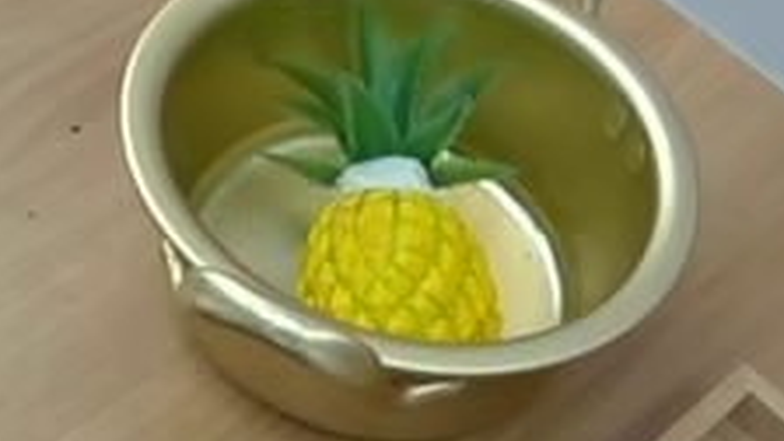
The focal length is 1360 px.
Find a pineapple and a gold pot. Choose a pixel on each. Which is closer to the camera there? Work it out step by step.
Pineapple: pixel (390, 257), depth ≈ 37.5 cm
Gold pot: pixel (593, 229), depth ≈ 43.7 cm
Depths: 37.5 < 43.7
Closer to the camera: pineapple
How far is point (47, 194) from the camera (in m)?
0.440
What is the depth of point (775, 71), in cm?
54.0
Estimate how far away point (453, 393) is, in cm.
37.0
